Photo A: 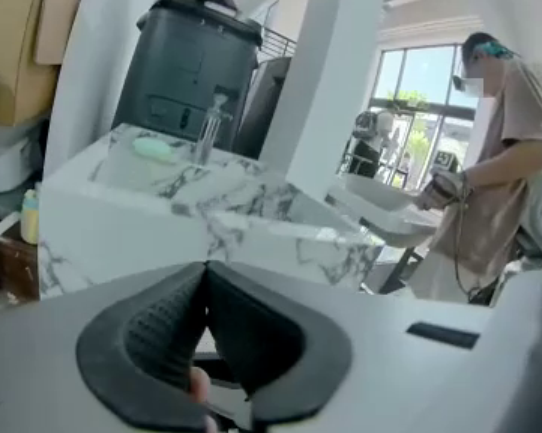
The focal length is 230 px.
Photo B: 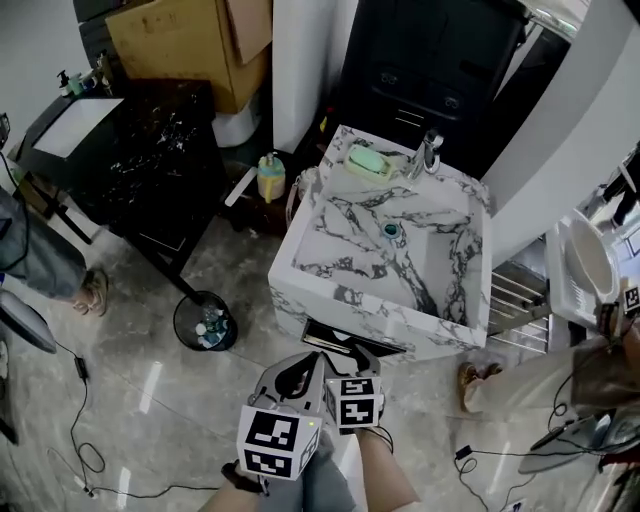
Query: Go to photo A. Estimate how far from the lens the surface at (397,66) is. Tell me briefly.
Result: Estimated at 5.485 meters.
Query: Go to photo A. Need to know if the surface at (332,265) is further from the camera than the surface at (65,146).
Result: no
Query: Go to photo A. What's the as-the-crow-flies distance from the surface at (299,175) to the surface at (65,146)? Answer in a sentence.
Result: I'd say 0.852 meters.
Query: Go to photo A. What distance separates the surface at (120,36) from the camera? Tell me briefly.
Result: Somewhere near 0.673 meters.
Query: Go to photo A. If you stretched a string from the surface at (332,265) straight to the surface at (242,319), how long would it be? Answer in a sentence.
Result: They're about 0.240 meters apart.
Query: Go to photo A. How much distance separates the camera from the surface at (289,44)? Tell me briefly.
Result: About 5.213 meters from the camera.
